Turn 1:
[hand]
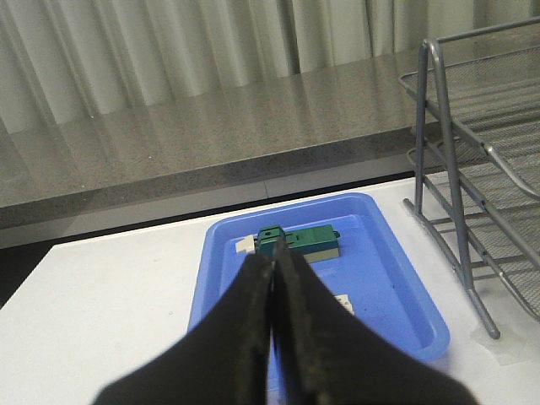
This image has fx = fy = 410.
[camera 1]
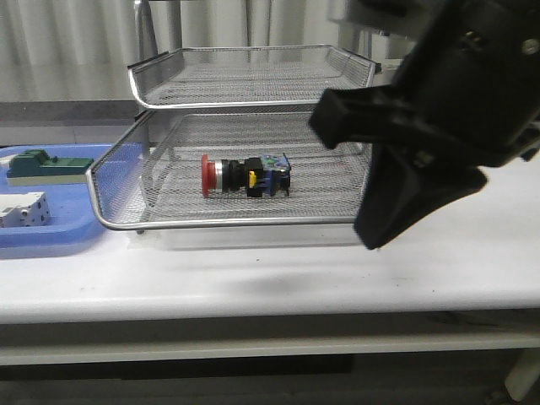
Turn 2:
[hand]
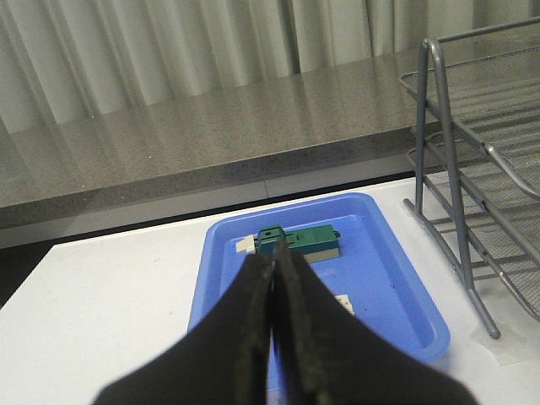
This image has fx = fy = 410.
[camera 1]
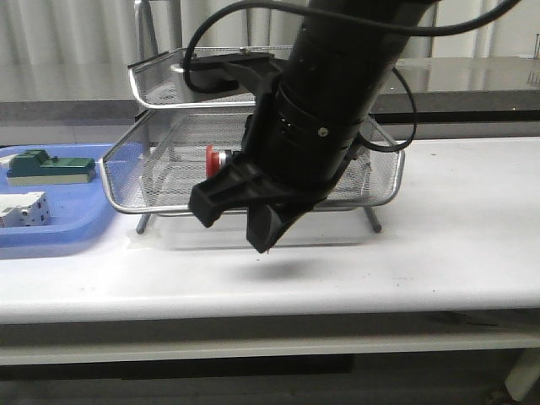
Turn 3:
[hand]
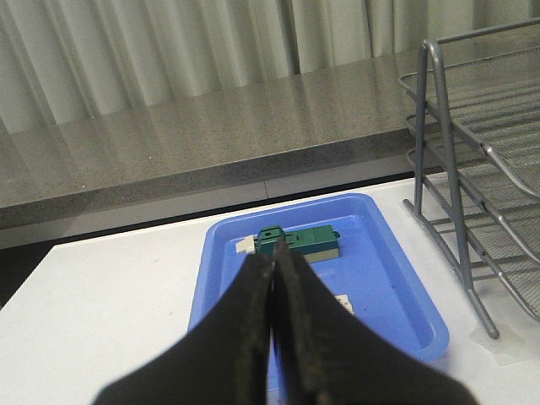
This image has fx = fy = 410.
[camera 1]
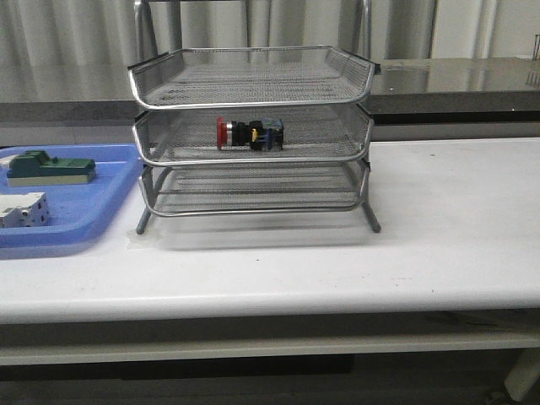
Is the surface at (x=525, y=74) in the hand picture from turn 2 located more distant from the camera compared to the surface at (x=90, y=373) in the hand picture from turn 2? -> Yes
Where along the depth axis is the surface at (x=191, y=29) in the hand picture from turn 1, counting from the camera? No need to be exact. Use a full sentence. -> The estimated depth of the surface at (x=191, y=29) in the hand picture from turn 1 from the camera is 47 inches.
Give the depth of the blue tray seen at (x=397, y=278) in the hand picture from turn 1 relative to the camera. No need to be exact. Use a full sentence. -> The blue tray seen at (x=397, y=278) in the hand picture from turn 1 appears at a camera distance of 19 inches.
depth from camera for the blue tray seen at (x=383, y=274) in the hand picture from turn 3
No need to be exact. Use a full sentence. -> The blue tray seen at (x=383, y=274) in the hand picture from turn 3 lies at roughly 20 inches from the camera.
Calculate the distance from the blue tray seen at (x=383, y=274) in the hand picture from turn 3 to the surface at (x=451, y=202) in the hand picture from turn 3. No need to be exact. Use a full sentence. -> The blue tray seen at (x=383, y=274) in the hand picture from turn 3 and the surface at (x=451, y=202) in the hand picture from turn 3 are 5 inches apart.
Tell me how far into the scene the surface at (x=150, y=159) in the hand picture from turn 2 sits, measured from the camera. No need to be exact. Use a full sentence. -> The distance from the camera to the surface at (x=150, y=159) in the hand picture from turn 2 is 32 inches.
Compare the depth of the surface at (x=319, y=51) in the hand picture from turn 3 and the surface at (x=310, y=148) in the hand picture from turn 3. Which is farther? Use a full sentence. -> Of the surface at (x=319, y=51) in the hand picture from turn 3 and the surface at (x=310, y=148) in the hand picture from turn 3, the more remote from the camera is the surface at (x=319, y=51) in the hand picture from turn 3.
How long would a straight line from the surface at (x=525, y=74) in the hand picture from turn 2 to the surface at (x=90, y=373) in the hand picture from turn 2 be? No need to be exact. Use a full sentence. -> In the real scene, the surface at (x=525, y=74) in the hand picture from turn 2 and the surface at (x=90, y=373) in the hand picture from turn 2 are separated by 27 inches, point to point.
